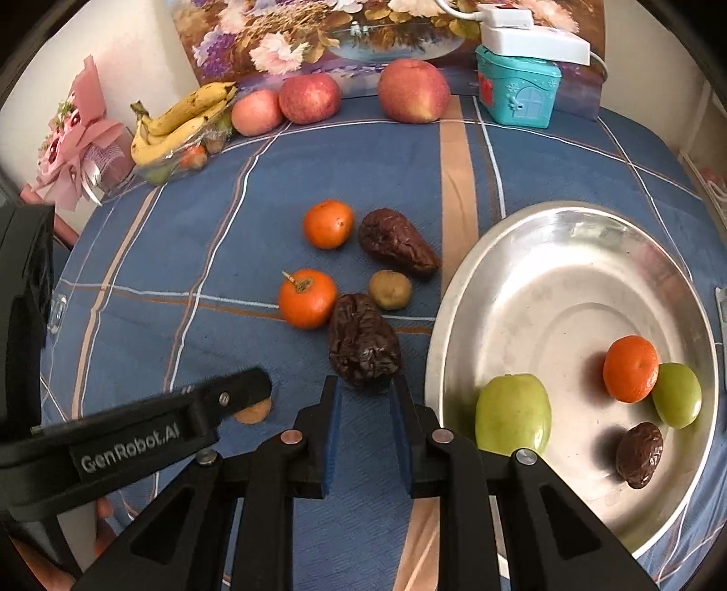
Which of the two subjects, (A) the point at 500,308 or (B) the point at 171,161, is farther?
(B) the point at 171,161

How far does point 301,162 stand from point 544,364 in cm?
26.5

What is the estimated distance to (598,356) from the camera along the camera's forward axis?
127 millimetres

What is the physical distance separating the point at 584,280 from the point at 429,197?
127mm

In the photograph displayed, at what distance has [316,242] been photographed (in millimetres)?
182

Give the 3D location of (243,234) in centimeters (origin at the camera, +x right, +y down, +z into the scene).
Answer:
(-10.5, -6.8, 22.2)

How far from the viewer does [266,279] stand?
0.197m

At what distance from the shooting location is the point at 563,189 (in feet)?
0.547

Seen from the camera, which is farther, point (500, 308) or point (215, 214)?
point (215, 214)

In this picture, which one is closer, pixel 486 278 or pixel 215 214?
pixel 486 278

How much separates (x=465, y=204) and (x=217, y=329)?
0.673 feet

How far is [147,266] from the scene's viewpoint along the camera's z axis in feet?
0.810

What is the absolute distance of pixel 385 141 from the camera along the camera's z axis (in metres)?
0.228

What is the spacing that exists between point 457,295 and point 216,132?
365mm

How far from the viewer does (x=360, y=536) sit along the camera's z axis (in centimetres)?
11.8

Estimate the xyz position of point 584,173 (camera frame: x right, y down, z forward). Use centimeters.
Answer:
(20.5, -12.8, 17.2)

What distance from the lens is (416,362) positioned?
153 mm
